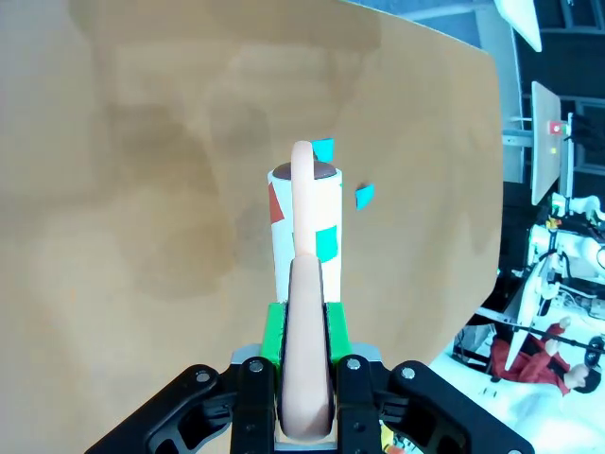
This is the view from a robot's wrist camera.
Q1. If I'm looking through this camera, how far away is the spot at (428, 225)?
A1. About 48.2cm.

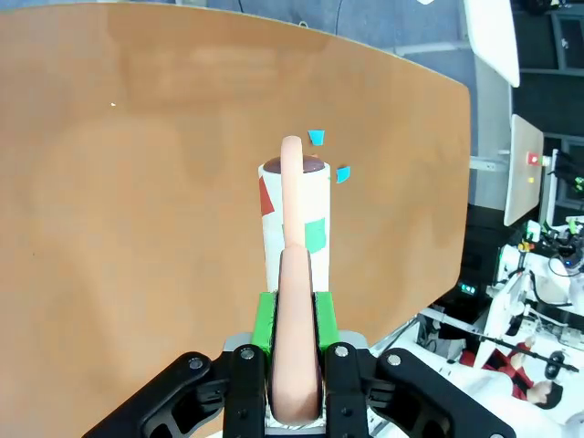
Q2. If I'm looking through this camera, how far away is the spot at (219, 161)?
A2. About 37.2cm.

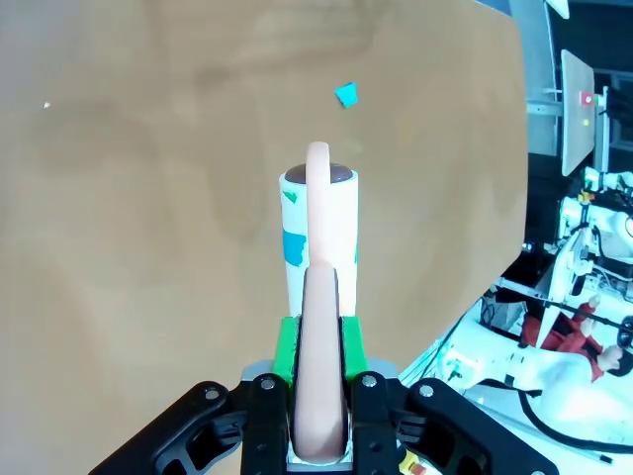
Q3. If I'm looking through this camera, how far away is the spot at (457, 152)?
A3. About 51.7cm.

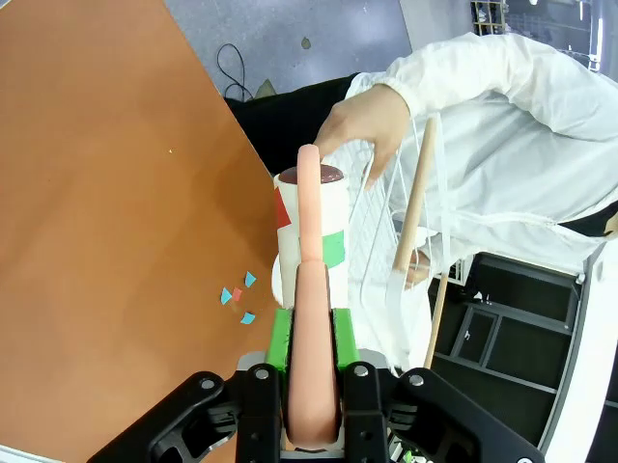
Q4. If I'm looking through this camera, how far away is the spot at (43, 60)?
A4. About 25.6cm.

